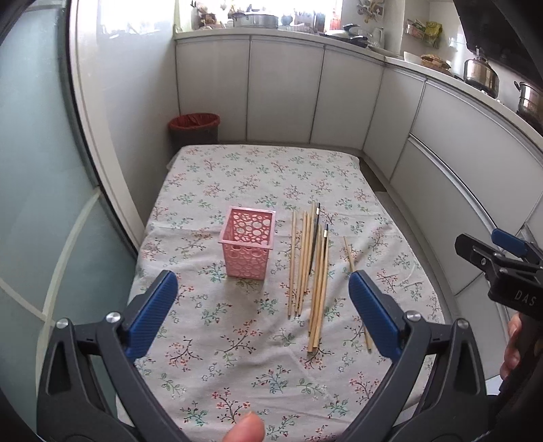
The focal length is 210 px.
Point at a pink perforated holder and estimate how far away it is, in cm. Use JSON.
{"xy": [253, 252], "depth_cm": 30.2}
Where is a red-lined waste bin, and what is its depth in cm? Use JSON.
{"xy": [187, 129], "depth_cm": 84.5}
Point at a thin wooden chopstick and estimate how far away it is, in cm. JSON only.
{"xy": [293, 232], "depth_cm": 43.0}
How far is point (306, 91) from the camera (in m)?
1.017
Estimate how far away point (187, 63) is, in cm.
85.0
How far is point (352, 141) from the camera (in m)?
1.263
